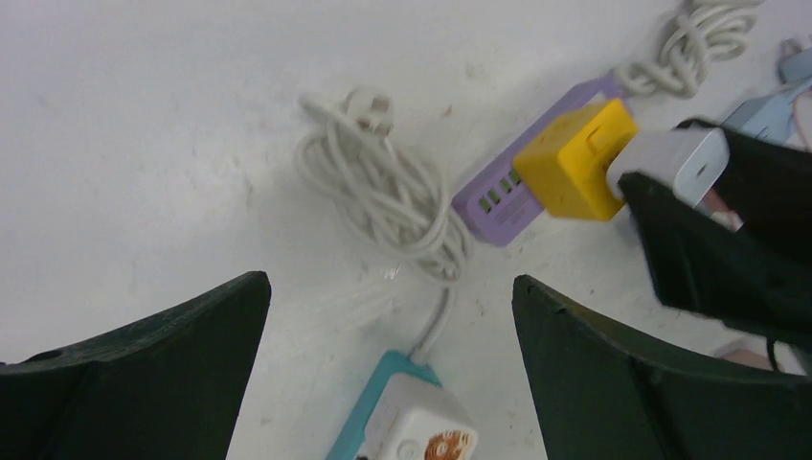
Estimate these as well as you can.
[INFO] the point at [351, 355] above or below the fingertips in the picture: below
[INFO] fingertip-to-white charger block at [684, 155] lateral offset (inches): 5.9 to the right
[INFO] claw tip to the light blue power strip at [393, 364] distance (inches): 7.7
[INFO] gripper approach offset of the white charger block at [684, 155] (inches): 3.4
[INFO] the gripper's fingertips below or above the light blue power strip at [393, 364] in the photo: above
